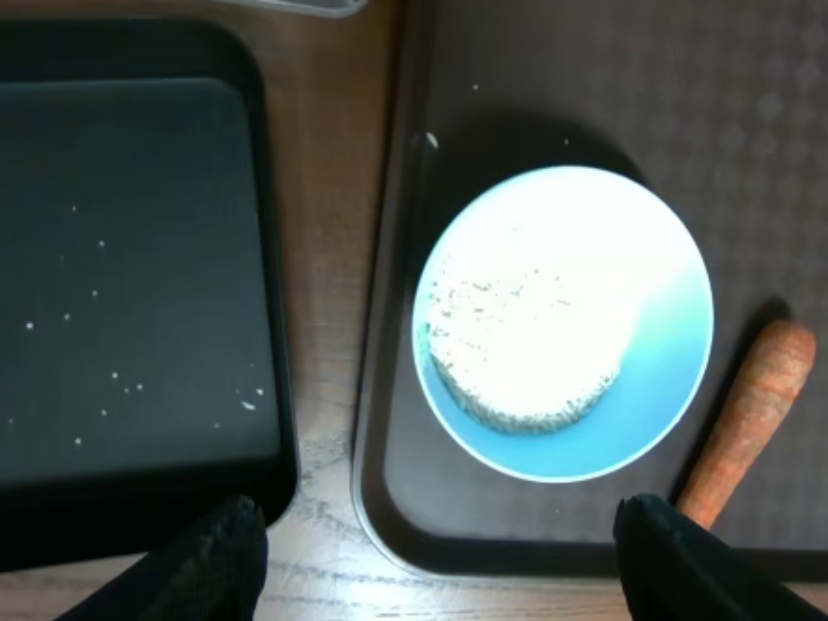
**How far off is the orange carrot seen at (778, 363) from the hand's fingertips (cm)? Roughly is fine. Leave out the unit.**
23

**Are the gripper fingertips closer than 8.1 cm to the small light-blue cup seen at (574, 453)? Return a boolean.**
False

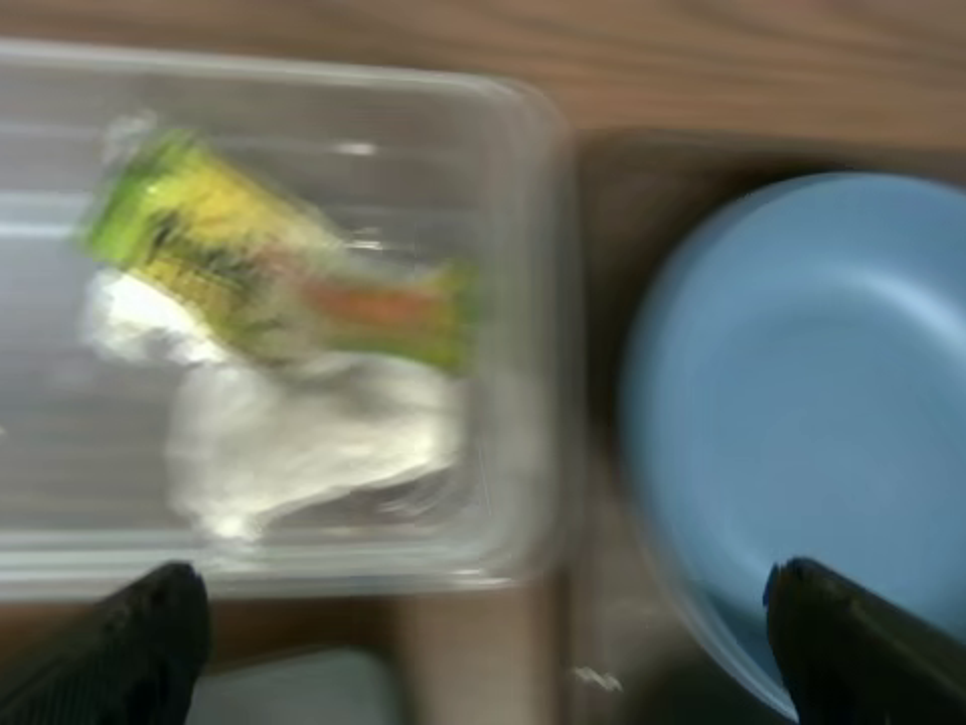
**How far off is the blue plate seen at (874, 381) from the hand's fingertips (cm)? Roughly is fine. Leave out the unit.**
25

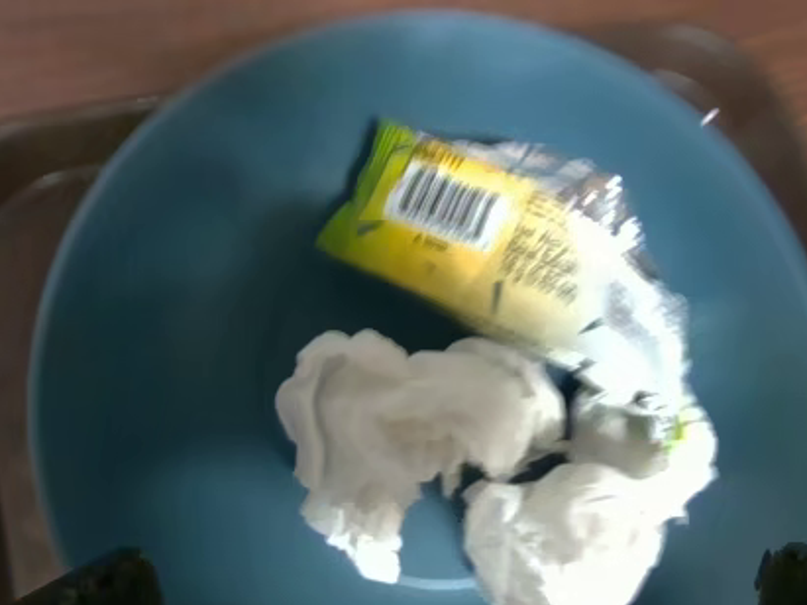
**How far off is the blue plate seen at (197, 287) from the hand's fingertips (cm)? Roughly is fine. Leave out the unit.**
12

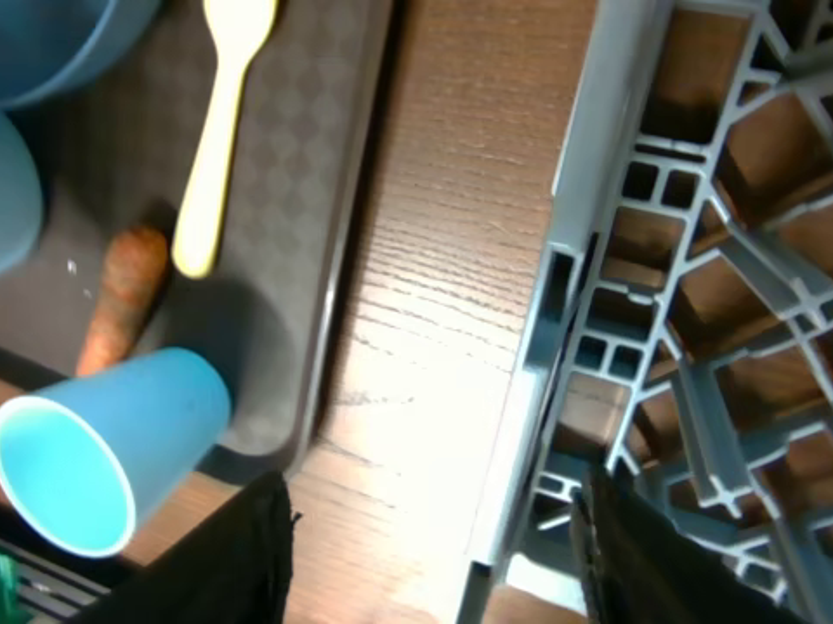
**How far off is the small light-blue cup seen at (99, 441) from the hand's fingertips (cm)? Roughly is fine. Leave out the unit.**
18

